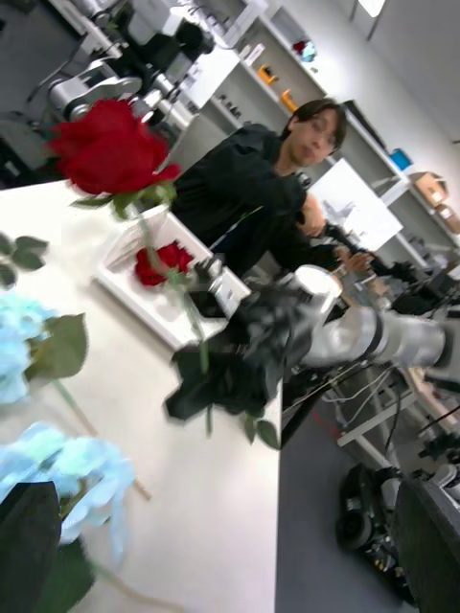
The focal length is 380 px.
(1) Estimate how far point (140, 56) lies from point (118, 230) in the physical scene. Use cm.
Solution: From point (118, 230) to point (140, 56) it is 161 centimeters.
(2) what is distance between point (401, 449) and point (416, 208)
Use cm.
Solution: Going straight from point (401, 449) to point (416, 208) covers 266 centimeters.
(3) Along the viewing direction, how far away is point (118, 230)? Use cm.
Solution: The z-distance from the camera to point (118, 230) is 68 centimeters.
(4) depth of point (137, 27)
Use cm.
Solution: By my estimate, point (137, 27) is 169 centimeters from the camera.
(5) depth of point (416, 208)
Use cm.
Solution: The range from the camera to point (416, 208) is 430 centimeters.
